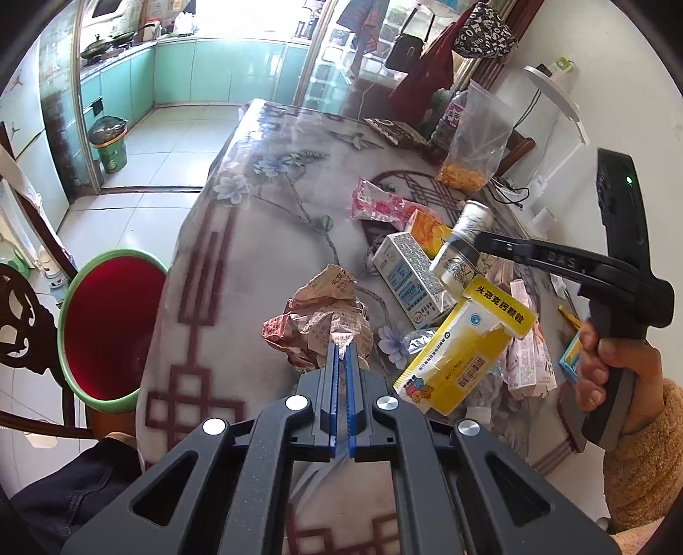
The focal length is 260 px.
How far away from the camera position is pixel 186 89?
1632mm

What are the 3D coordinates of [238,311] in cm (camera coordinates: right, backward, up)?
(-10.7, -25.6, -2.4)

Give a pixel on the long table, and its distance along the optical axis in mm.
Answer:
(238, 239), 301 mm

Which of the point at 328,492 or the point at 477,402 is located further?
the point at 477,402

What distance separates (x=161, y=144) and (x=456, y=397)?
7.269ft

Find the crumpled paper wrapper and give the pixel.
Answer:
[320, 315]

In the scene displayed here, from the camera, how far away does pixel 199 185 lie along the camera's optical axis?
1.30 m

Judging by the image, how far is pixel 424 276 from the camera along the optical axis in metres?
0.29

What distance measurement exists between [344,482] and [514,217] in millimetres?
771

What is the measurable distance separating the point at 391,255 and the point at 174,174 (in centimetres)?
162.2

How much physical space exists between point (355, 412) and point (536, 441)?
0.42m

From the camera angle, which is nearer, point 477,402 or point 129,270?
point 477,402

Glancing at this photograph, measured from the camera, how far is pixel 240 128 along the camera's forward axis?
0.44 metres

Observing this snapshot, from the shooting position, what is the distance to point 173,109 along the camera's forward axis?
5.566 feet

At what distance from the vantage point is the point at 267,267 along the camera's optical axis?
0.29 m

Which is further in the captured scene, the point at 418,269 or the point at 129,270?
the point at 129,270

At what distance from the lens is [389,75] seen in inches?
33.64

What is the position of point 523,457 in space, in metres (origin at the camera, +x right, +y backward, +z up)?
(0.270, -0.257, -0.251)

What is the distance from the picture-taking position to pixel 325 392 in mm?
91
